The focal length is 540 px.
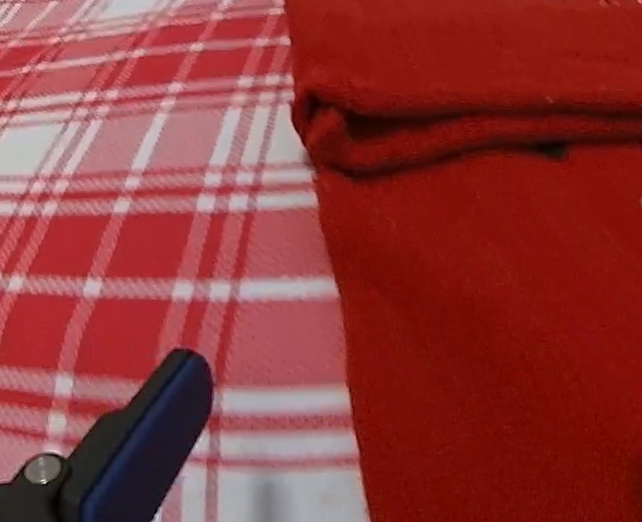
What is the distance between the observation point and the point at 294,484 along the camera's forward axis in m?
0.143

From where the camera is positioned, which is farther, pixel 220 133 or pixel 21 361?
pixel 220 133

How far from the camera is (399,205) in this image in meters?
0.187

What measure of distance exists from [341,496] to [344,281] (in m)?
0.068

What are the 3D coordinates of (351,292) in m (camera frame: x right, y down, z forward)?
(0.010, 0.010, 0.172)

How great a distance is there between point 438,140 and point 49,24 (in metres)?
0.317

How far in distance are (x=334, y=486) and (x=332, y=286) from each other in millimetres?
66

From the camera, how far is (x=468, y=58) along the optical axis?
213mm

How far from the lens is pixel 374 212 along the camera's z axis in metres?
0.186

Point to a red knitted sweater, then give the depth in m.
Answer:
[623, 303], 0.151 m

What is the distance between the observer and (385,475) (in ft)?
0.450

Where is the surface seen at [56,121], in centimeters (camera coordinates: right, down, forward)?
(-14.6, -6.9, 25.9)

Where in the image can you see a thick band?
[580, 57]

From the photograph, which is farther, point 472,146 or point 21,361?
point 472,146

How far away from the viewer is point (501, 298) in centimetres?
16.0

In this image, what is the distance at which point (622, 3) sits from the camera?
0.274 metres

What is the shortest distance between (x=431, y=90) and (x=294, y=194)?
6.7 cm

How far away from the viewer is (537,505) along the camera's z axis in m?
0.123

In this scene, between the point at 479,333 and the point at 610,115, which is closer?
the point at 479,333
